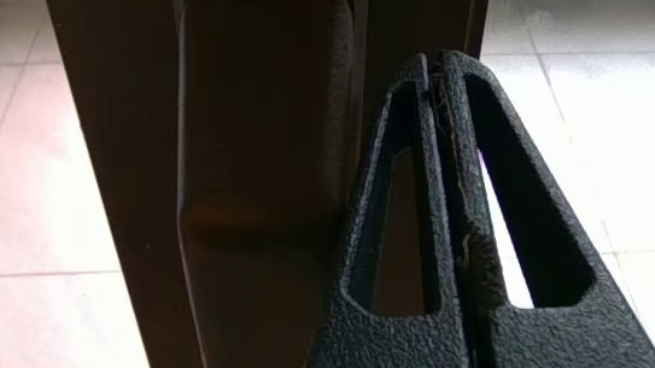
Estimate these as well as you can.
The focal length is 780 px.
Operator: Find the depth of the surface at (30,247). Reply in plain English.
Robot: 1.44 m from the camera.
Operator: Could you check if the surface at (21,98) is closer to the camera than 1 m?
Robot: nope
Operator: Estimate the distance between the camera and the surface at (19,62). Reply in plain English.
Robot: Depth: 1.74 m.
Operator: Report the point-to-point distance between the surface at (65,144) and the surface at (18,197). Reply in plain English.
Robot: They're about 0.15 m apart.
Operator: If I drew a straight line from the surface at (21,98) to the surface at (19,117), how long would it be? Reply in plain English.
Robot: 0.06 m
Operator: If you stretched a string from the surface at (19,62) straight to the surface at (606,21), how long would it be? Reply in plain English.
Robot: 1.39 m
